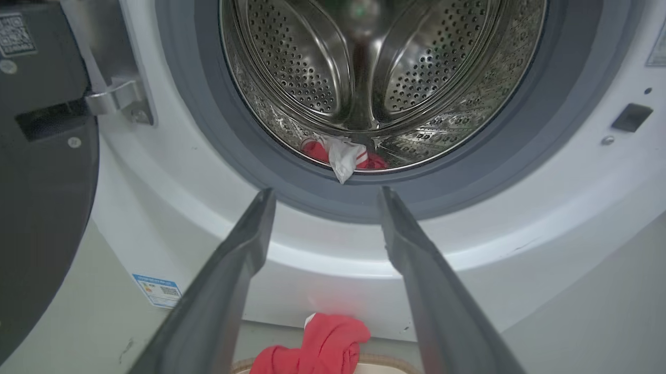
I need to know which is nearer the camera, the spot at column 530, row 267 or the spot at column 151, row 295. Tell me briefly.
The spot at column 530, row 267, by the look of it.
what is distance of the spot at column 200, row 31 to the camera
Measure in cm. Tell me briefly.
Its depth is about 19.3cm.
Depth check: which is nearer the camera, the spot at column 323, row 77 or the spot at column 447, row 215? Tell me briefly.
I'd say the spot at column 447, row 215.
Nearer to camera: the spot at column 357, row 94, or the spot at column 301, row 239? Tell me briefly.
The spot at column 301, row 239.
